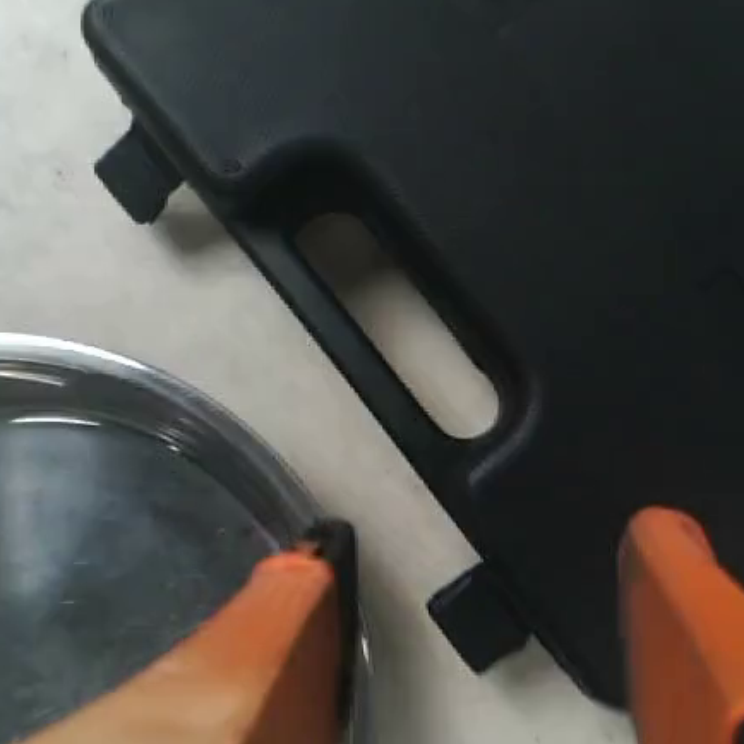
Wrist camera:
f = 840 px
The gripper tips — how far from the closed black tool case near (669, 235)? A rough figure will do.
163 millimeters

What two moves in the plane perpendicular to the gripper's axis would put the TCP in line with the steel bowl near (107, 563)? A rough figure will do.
127 millimeters left and 92 millimeters down

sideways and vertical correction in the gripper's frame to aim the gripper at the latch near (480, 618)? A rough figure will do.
3 millimeters left and 95 millimeters down

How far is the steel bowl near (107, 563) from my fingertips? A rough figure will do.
212 millimeters

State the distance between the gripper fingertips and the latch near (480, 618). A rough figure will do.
149 millimeters

